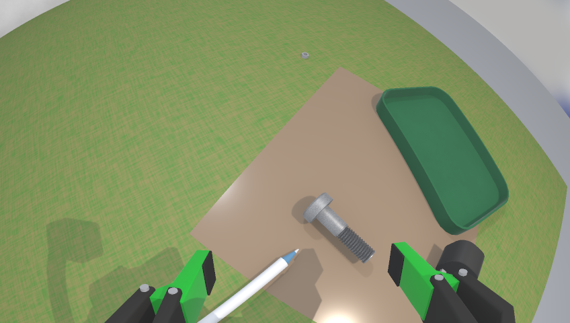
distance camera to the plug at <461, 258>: 19.8 centimeters
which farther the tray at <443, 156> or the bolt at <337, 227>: The tray
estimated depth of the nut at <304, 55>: 37.0 centimeters
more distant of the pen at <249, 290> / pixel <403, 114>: Pixel <403, 114>
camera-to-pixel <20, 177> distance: 20.5 centimeters
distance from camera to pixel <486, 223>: 27.3 centimeters
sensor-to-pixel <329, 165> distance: 28.0 centimeters
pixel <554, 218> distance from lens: 30.0 centimeters
